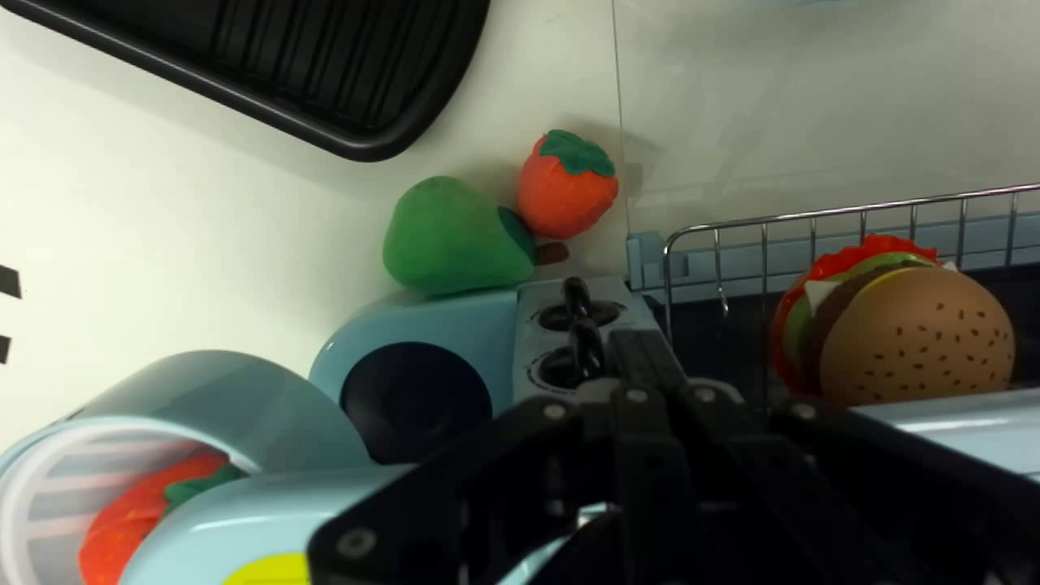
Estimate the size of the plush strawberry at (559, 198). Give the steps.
True span ~ 5.5 cm
Edge pixels: (539, 235), (591, 142)
Span in the image = sqrt((591 - 539)**2 + (235 - 142)**2) = 107 px
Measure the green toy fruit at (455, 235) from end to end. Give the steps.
True span ~ 7.6 cm
Edge pixels: (386, 235), (530, 235)
Span in the image = 530 - 386 = 144 px
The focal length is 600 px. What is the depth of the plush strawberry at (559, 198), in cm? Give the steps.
Distance from the camera = focal length * true span / span in the image = 600 * 5.5 / 107 = 30.8 cm
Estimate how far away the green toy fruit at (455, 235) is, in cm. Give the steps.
Distance from the camera = focal length * true span / span in the image = 600 * 7.6 / 144 = 31.7 cm
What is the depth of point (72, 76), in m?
0.336
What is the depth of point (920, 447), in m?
0.108
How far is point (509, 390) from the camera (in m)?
0.338
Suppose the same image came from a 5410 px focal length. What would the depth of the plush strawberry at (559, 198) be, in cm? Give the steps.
Distance from the camera = focal length * true span / span in the image = 5410 * 5.5 / 107 = 278.1 cm
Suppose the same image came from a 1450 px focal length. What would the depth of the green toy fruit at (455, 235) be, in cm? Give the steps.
Distance from the camera = focal length * true span / span in the image = 1450 * 7.6 / 144 = 76.5 cm
